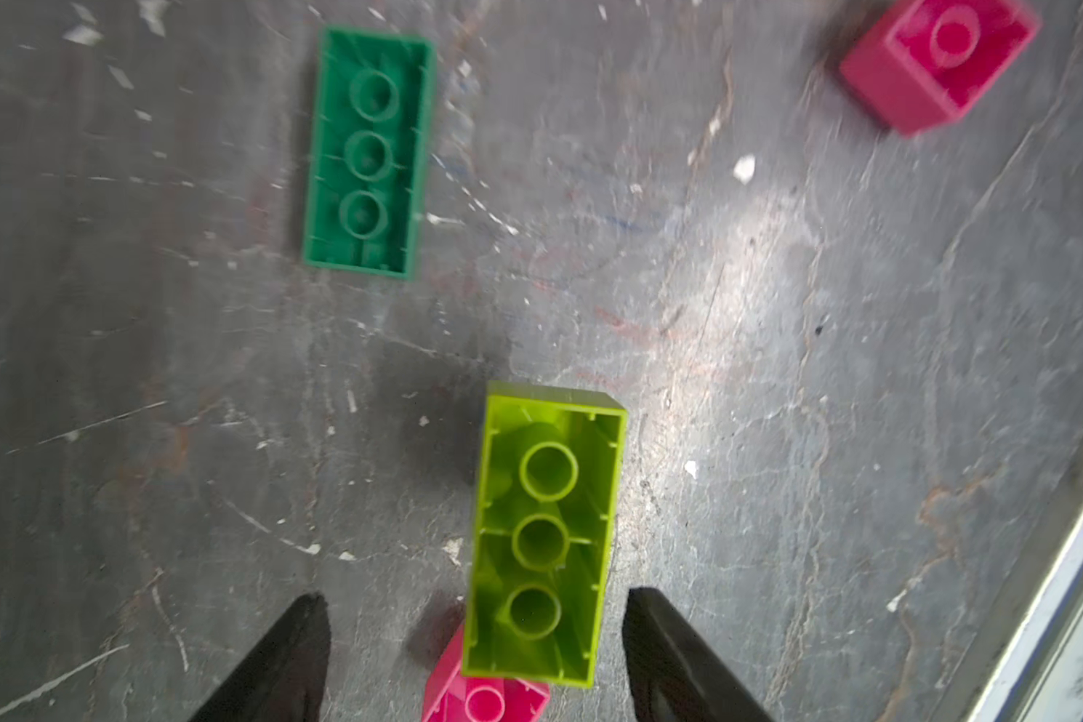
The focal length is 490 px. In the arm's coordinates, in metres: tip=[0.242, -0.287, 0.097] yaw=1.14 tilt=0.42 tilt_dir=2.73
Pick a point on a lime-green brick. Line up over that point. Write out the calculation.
Lime-green brick: at (542, 538)
Spot straight below the gripper: (476, 572)
Gap right in the image ≈ 0.016 m
Gap up in the image ≈ 0.008 m
Image right, in the arm's axes = (cos(yaw), sin(yaw)) = (cos(1.14), sin(1.14)) = (0.418, 0.909)
Image up, in the arm's axes = (-sin(yaw), cos(yaw)) = (-0.909, 0.418)
Move = gap right · image right + gap up · image up = 0.016 · (0.418, 0.909) + 0.008 · (-0.909, 0.418) = (-0.001, 0.018) m
New position = tip + move = (0.242, -0.287) + (-0.001, 0.018) = (0.241, -0.269) m
Length of the move = √((-0.001)² + 0.018²) = 0.018 m
Lined up before the move (within 0.02 m)? 0.018 < 0.02, so yes
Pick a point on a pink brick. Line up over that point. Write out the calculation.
Pink brick: at (486, 706)
Spot straight below the gripper: (476, 572)
Gap right in the image ≈ 0.003 m
Gap up in the image ≈ -0.061 m
Image right, in the arm's axes = (cos(yaw), sin(yaw)) = (cos(1.14), sin(1.14)) = (0.418, 0.909)
Image up, in the arm's axes = (-sin(yaw), cos(yaw)) = (-0.909, 0.418)
Move = gap right · image right + gap up · image up = 0.003 · (0.418, 0.909) + (-0.061) · (-0.909, 0.418) = (0.057, -0.023) m
New position = tip + move = (0.242, -0.287) + (0.057, -0.023) = (0.299, -0.310) m
Length of the move = √(0.057² + (-0.023)²) = 0.061 m
Lined up before the move (within 0.02 m)? 0.061 ≥ 0.02, so no
